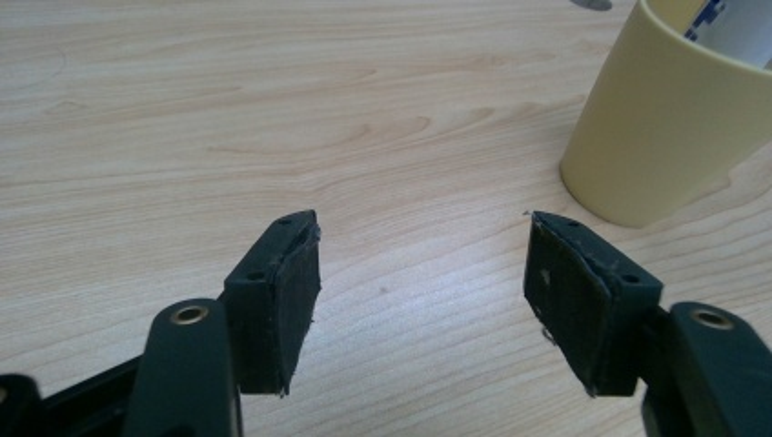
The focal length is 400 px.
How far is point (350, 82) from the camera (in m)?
0.286
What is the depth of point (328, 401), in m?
0.155
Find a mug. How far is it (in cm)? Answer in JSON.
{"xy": [667, 128], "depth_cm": 17.4}
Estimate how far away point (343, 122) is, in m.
0.258
